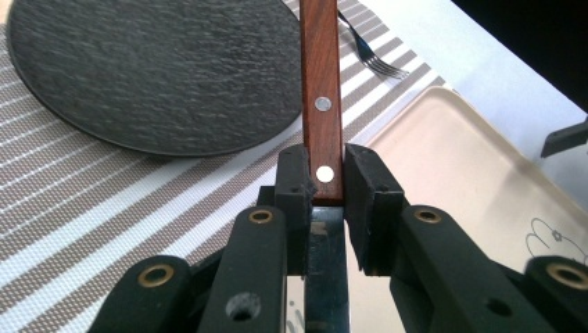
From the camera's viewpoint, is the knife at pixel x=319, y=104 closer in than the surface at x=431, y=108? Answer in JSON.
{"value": true}

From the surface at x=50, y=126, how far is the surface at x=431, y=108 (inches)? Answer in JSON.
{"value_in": 12.6}

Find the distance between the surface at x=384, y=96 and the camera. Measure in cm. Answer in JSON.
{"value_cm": 30.0}

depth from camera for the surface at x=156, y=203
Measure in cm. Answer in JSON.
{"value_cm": 18.7}

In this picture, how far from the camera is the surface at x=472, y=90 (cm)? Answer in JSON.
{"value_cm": 35.2}

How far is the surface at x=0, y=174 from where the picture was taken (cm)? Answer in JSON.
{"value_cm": 16.7}

